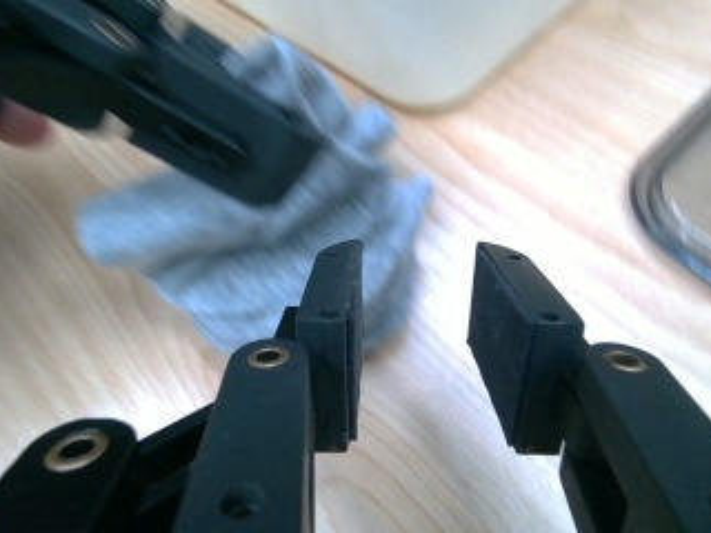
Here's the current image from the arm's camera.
How much distance separates the camera from pixel (494, 505)? Answer: 121 millimeters from the camera.
For this photo, is pixel (612, 403) or pixel (1, 256) closer to the camera? Answer: Looks like pixel (612, 403).
Checking: how far is pixel (387, 476) from my camera right now? Answer: It's 126 millimeters away.
Which is the more distant of pixel (261, 185) and pixel (452, 380)? Answer: Farther: pixel (452, 380)
What distance separates pixel (261, 185) from pixel (1, 256)? Answer: That's roughly 116 millimeters.
From this vantage point, how far off is pixel (225, 320)? Answer: Roughly 136 millimeters.
Please compute the straight-line distance between pixel (612, 403) and pixel (494, 505). Answer: 75 millimeters or so.
